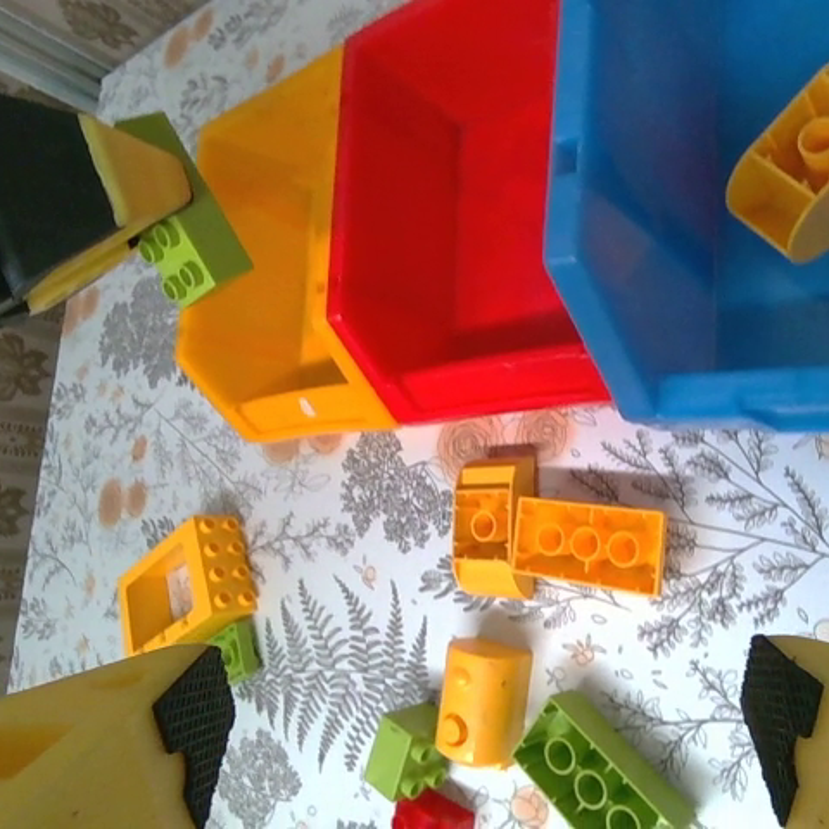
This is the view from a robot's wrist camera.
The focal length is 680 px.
If the gripper heads right from where it is now, is it moving away from the lime green brick at x=406, y=764? Answer in JSON. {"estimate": true}
is the orange lego at x=206, y=548 closer to the camera than the orange-yellow flame-printed plastic brick at x=486, y=681 or farther? one word please
Answer in JSON. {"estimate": "farther"}
which way does the lime green brick at x=406, y=764 move in the image to get to the orange lego at x=206, y=548, up or down? Answer in JSON. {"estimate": "up"}
Seen from the wrist camera, is moving the orange-yellow flame-printed plastic brick at x=486, y=681 toward the orange lego at x=206, y=548 a move to the right or to the left? Answer in JSON. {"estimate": "left"}
is the orange lego at x=206, y=548 down or up from the orange-yellow flame-printed plastic brick at x=486, y=681 in the photo? one word answer
Answer in JSON. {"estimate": "up"}
